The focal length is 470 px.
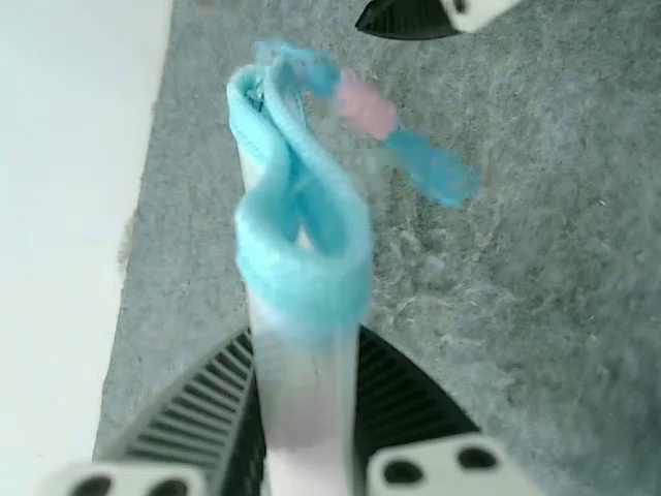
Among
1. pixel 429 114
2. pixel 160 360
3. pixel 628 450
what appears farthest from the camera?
pixel 160 360

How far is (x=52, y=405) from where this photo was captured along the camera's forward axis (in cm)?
50.7

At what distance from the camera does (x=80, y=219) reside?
1.620ft

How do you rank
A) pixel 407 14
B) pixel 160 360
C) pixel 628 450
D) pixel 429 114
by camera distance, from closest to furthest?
1. pixel 407 14
2. pixel 628 450
3. pixel 429 114
4. pixel 160 360

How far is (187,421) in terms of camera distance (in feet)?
0.290

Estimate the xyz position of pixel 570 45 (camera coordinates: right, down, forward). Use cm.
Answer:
(13.7, -11.5, 26.4)

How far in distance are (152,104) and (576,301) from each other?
1.375 ft

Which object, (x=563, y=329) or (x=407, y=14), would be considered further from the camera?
(x=563, y=329)

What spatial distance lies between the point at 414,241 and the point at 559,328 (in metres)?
0.098

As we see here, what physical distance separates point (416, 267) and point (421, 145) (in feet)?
0.264

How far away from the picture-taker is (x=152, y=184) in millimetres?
466

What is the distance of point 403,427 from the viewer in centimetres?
8.7

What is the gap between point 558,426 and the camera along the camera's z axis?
0.257 meters

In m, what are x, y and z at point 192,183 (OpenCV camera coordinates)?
(-0.124, -0.062, 0.433)

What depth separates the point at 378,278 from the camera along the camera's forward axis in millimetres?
321

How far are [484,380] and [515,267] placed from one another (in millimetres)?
70

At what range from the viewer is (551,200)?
26.5 centimetres

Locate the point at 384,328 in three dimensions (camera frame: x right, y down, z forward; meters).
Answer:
(0.039, 0.052, 0.315)

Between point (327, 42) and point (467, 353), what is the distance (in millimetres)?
246

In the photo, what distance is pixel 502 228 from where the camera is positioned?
27.8 centimetres

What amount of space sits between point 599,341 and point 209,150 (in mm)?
335

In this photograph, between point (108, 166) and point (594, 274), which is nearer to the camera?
point (594, 274)

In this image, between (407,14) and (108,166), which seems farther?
(108,166)
